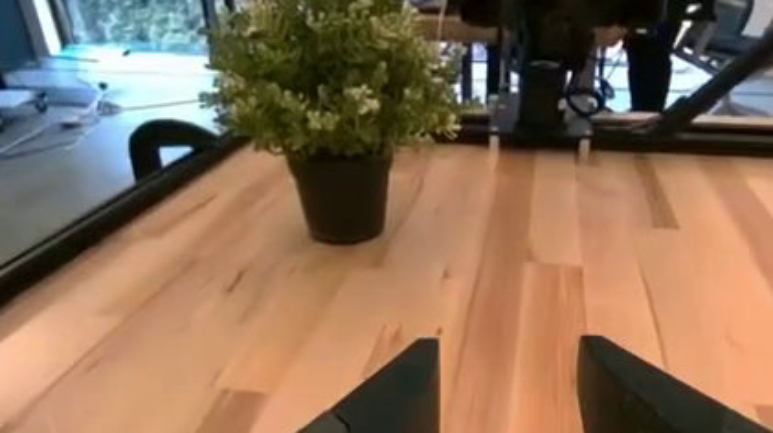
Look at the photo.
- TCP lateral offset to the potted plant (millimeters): left by 96
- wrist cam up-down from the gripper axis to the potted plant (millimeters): up by 32
